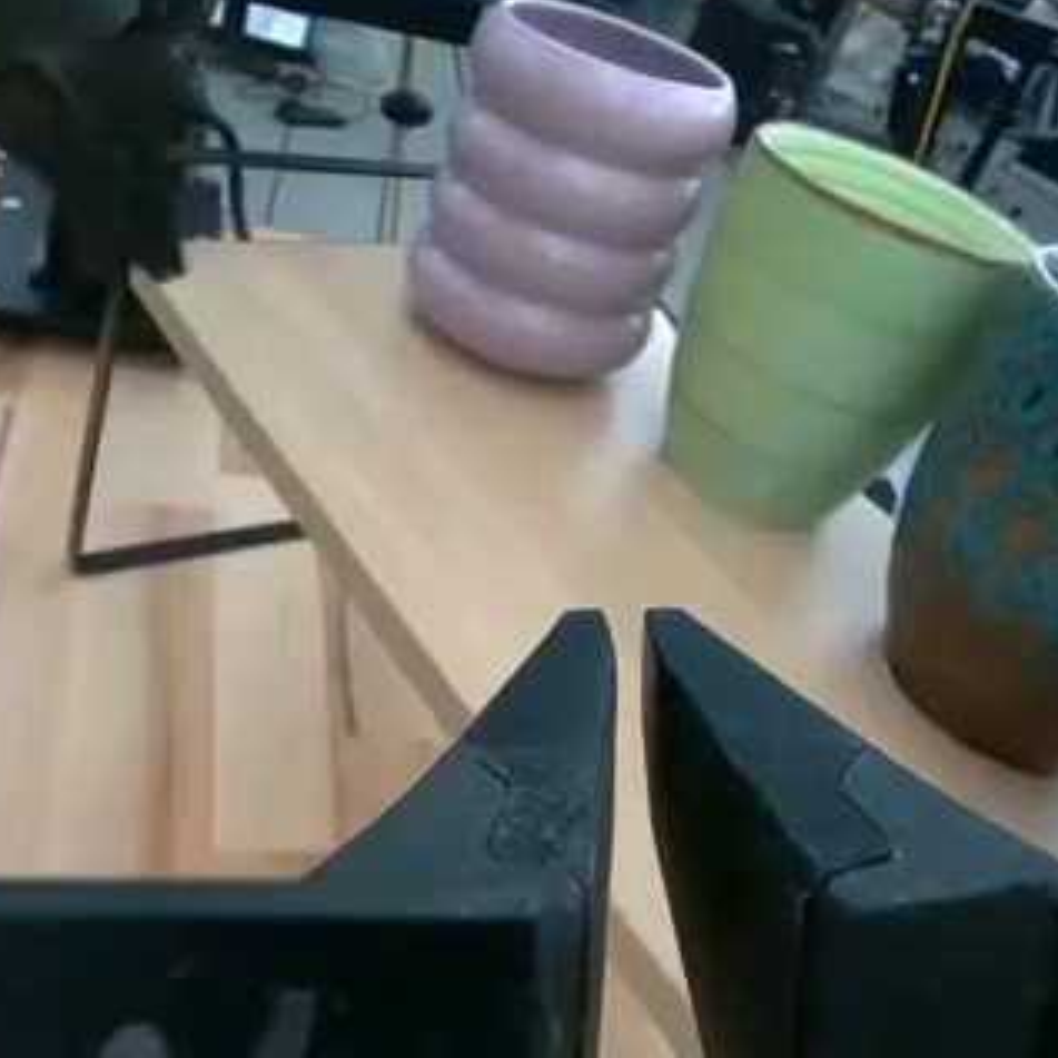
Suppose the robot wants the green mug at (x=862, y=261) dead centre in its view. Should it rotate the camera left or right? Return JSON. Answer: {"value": "right"}
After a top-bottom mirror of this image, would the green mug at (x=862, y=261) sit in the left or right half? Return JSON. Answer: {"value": "right"}
